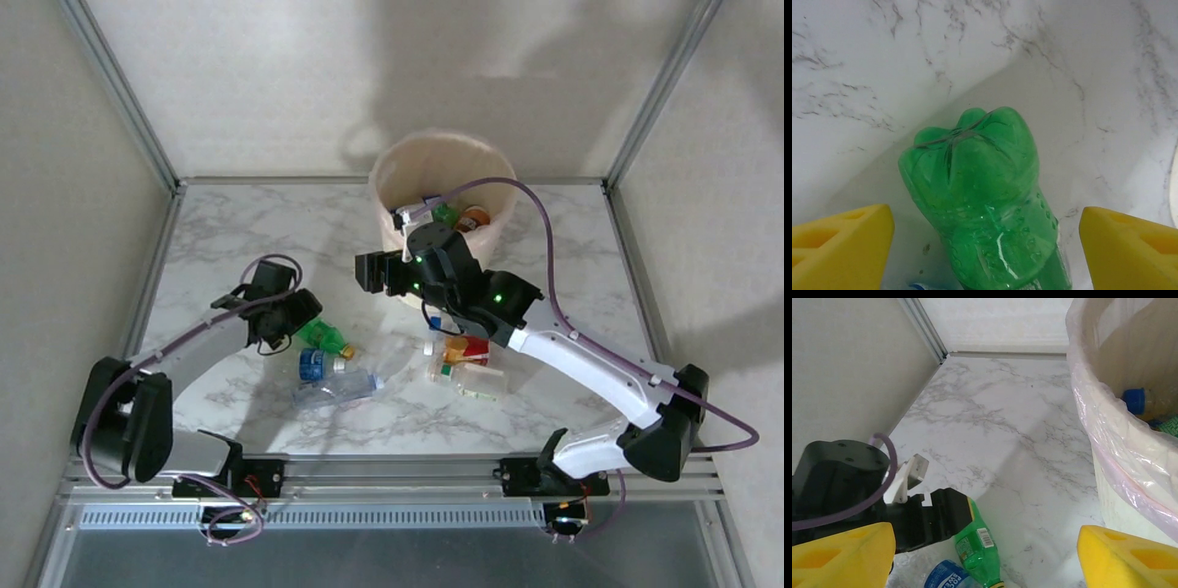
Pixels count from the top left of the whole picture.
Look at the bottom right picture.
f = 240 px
Question: Camera distance of the bin at (1106, 428)? Give it in centimetres. Round it. Answer in JSON.
Answer: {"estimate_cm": 12}

Question: Which of the spot at pixel (827, 565) and the spot at pixel (1055, 459) is at the front, depth-wise? Answer in JSON.
Answer: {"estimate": "spot at pixel (827, 565)"}

Question: Which one is less deep in the scene, the spot at pixel (830, 408) or the spot at pixel (1131, 379)? Answer in JSON.
Answer: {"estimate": "spot at pixel (1131, 379)"}

